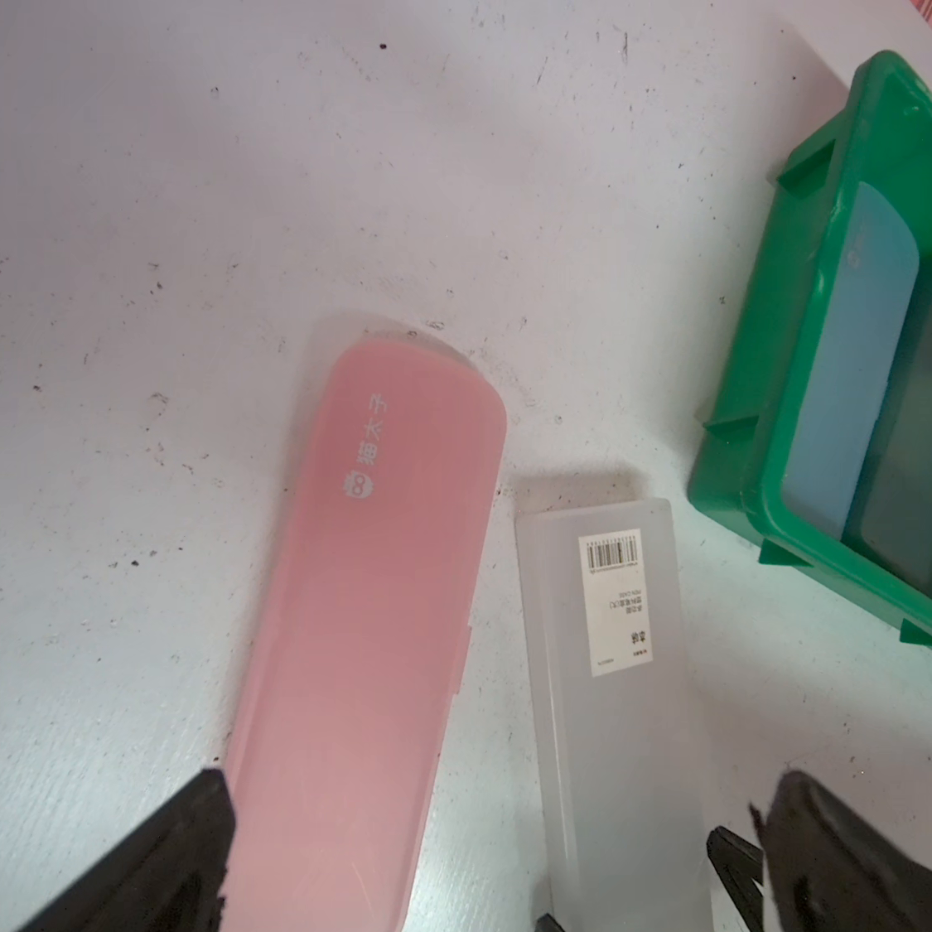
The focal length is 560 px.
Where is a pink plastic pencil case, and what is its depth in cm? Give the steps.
Pixel: (354, 678)
Edges: (254, 646), (453, 693)
Apparent size = sqrt((453 - 254)^2 + (693 - 646)^2) = 204 px
Actual size ≈ 7.4 cm
Depth = focal length * actual size / apparent size = 560 * 7.4 / 204 = 20.3 cm
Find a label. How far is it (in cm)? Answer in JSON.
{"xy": [613, 553], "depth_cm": 26.4}
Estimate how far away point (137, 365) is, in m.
0.196
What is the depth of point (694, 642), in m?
0.287
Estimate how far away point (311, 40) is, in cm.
22.6
